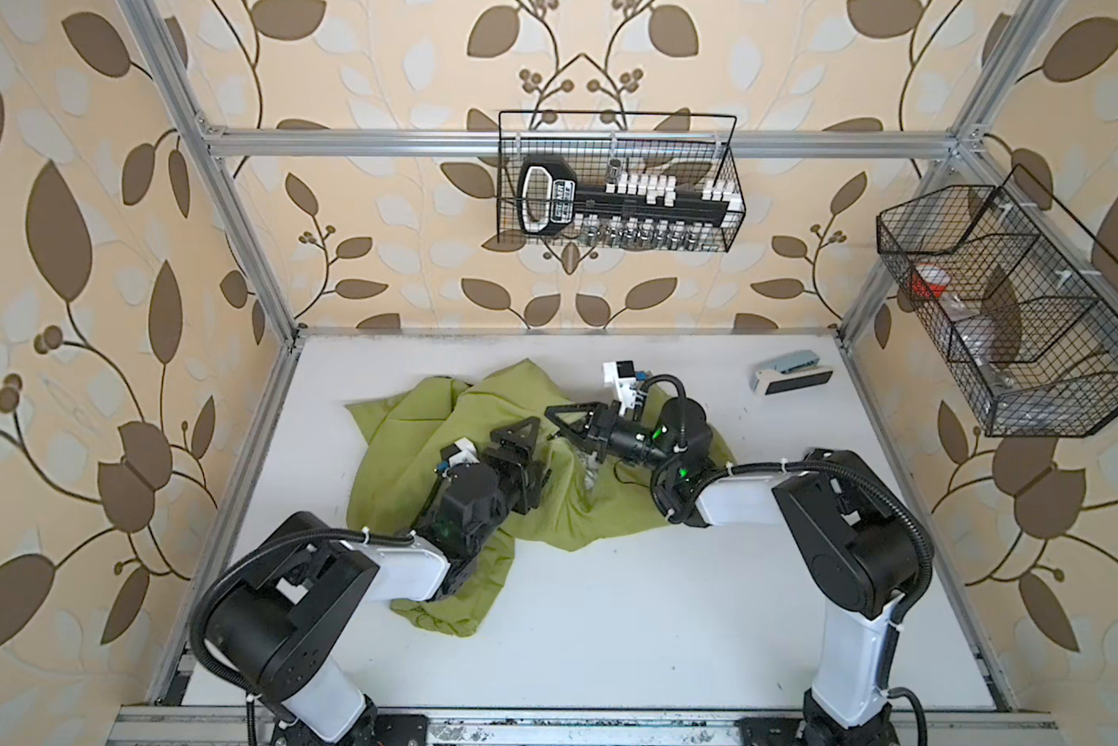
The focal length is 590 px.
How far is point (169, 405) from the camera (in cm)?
87.3
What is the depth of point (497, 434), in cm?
81.3
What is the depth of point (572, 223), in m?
0.88
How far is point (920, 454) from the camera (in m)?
1.06
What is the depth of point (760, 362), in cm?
117.1
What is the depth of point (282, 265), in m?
1.15
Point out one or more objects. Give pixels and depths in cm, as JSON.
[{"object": "aluminium base rail", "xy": [239, 744], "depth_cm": 76.6}]
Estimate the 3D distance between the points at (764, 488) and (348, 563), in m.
0.41
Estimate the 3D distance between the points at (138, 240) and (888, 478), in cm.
123.5
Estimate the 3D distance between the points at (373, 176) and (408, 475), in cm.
50.9
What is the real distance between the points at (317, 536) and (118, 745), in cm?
55.4
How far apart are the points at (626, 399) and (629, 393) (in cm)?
1.8
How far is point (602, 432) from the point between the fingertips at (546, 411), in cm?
10.7
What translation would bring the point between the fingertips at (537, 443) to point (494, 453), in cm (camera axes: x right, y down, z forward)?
-6.0, 0.6, -9.0
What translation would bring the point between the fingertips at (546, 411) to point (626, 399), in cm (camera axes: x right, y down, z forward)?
11.5, -1.8, -1.3
